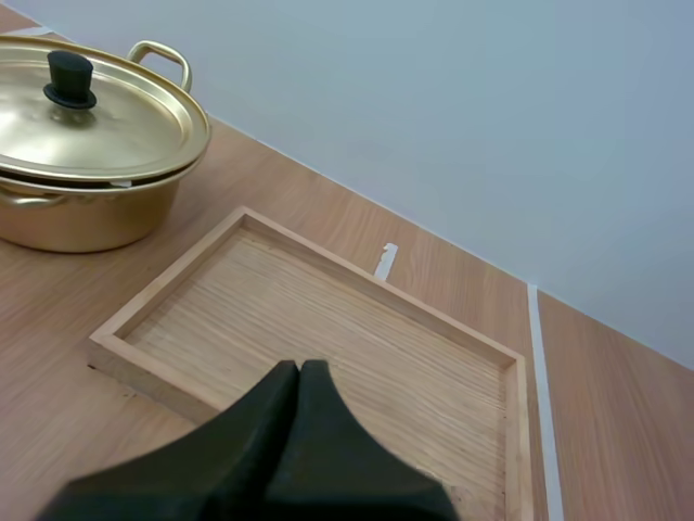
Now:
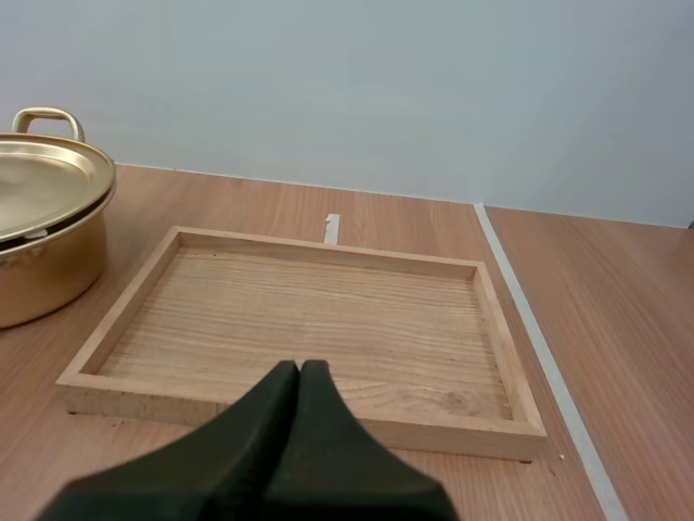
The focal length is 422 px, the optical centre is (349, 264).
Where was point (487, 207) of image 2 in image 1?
[540, 292]
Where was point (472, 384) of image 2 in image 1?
[475, 485]
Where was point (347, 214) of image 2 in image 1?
[405, 249]
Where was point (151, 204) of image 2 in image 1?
[225, 169]
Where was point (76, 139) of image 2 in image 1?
[183, 87]
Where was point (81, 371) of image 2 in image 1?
[115, 333]
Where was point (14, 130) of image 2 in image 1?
[129, 58]
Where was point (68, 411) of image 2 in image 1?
[88, 364]
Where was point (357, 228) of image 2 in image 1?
[410, 268]
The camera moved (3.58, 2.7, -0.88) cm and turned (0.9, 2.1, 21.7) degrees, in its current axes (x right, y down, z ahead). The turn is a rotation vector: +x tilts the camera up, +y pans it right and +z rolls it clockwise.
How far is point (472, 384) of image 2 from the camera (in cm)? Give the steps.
Same point in image 1: (475, 485)
Lens distortion: small
With the camera's turn undone = (475, 485) rotated by (-0.9, -2.1, -21.7) degrees = (533, 431)
Shift in x = 533 - 472 = 61 px
Pixels from centre = 533 - 349 = 184 px
Depth = (focal length * move right - pixels from centre * move ahead) / shift = (422 * 3.58 - 184 * (-0.88)) / 61 = (1510.76 - (-161.92)) / 61 = 1672.68 / 61 = 27.4 cm
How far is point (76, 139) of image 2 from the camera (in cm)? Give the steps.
Same point in image 1: (183, 87)
Lens distortion: small
With the camera's turn undone = (183, 87) rotated by (-0.9, -2.1, -21.7) degrees = (113, 169)
Shift in x = 113 - 76 = 37 px
Pixels from centre = 113 - 349 = -236 px
Depth = (focal length * move right - pixels from centre * move ahead) / shift = (422 * 3.58 - (-236) * (-0.88)) / 37 = (1510.76 - 207.68) / 37 = 1303.08 / 37 = 35.2 cm
